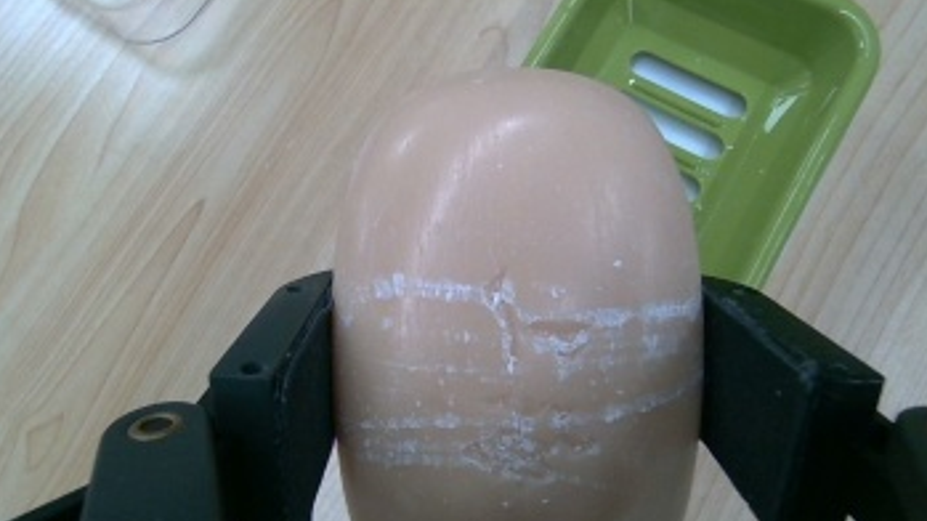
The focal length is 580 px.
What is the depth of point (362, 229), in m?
0.083
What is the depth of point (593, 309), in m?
0.076
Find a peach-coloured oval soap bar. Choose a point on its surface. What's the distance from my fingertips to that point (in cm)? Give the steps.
Where the fingertips would meet: at (503, 344), depth ≈ 11.4 cm
Peach-coloured oval soap bar: at (519, 280), depth ≈ 7.6 cm
Forward = object depth - fingertip depth = 7.6 - 11.4 = -3.8 cm
Right of the fingertips ≈ -0.1 cm
Down from the fingertips ≈ -1.1 cm
Total distance = √(forward² + right² + down²) = √((-3.8)² + (-0.1)² + (-1.1)²) = 4.0 cm
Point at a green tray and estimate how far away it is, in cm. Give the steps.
Position in the image: (745, 59)
Edge pixels: (556, 16), (827, 163)
Apparent span = √((827 - 556)² + (163 - 16)²) = 308 px
Actual span ≈ 9.6 cm
Depth = focal length × actual span / apparent span = 580 × 9.6 / 308 = 18.1 cm
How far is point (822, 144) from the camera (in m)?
0.167
